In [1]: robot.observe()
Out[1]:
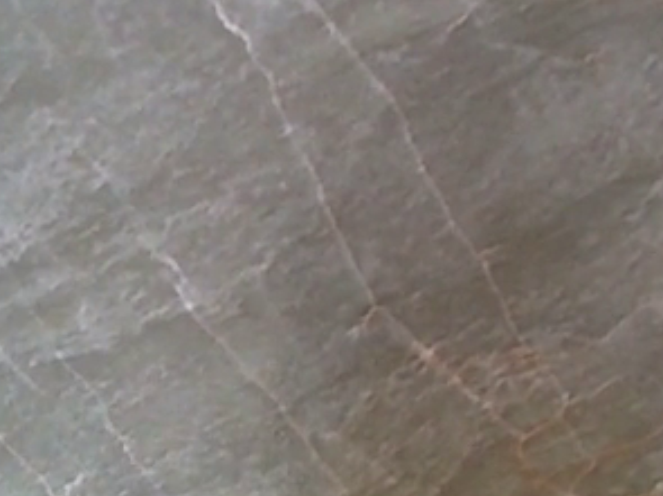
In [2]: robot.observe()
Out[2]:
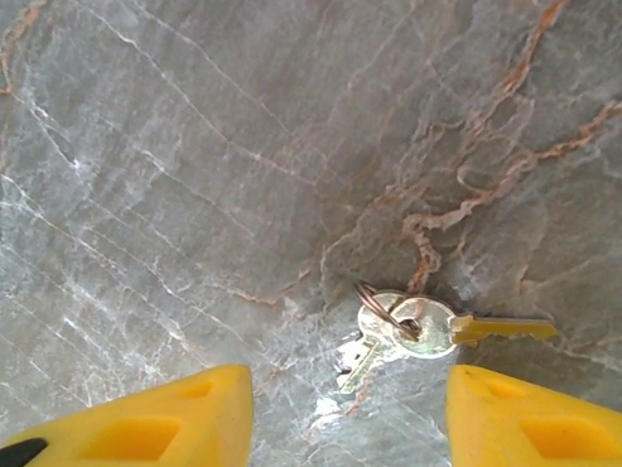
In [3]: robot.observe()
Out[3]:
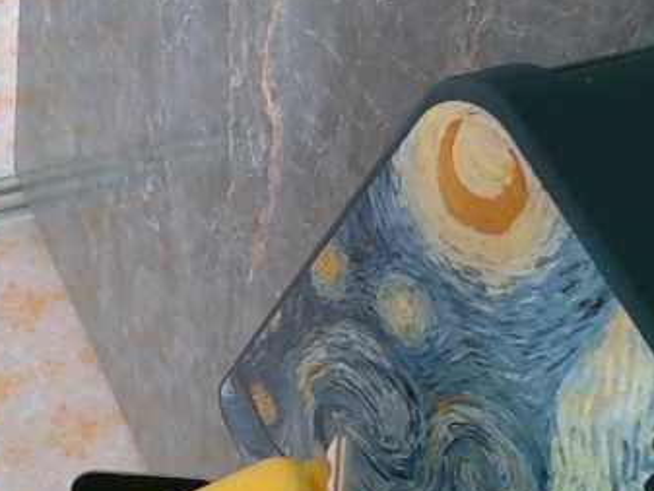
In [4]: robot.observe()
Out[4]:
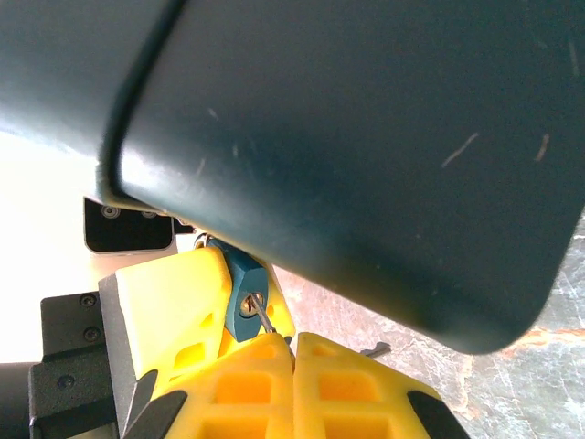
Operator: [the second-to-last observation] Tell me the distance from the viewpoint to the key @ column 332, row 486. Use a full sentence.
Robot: The range from the camera to the key @ column 332, row 486 is 11.1 cm.
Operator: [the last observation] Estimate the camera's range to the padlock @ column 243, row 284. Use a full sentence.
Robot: The padlock @ column 243, row 284 appears at a camera distance of 10.3 cm.
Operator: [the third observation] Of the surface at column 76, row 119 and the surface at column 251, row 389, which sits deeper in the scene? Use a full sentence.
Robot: Between the surface at column 76, row 119 and the surface at column 251, row 389, the one lying at greater depth is the surface at column 76, row 119.
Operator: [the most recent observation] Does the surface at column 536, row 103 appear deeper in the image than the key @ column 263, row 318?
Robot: No.
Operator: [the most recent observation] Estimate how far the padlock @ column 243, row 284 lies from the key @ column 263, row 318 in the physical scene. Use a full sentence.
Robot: A string stretched from the key @ column 263, row 318 to the padlock @ column 243, row 284 would measure 1.5 cm.
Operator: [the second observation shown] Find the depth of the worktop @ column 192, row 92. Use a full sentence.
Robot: The distance from the camera to the worktop @ column 192, row 92 is 9.7 cm.
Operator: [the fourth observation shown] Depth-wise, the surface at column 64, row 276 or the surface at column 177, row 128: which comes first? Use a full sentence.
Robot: In the comparison between the surface at column 64, row 276 and the surface at column 177, row 128, the closer to the camera is the surface at column 177, row 128.
